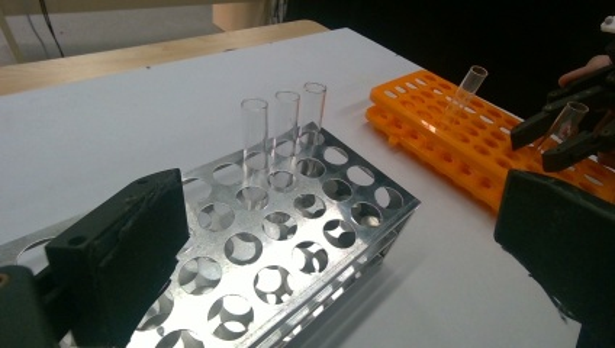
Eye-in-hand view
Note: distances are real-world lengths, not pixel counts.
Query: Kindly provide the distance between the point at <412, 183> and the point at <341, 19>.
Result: 127.1 cm
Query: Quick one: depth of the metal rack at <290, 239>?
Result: 16.3 cm
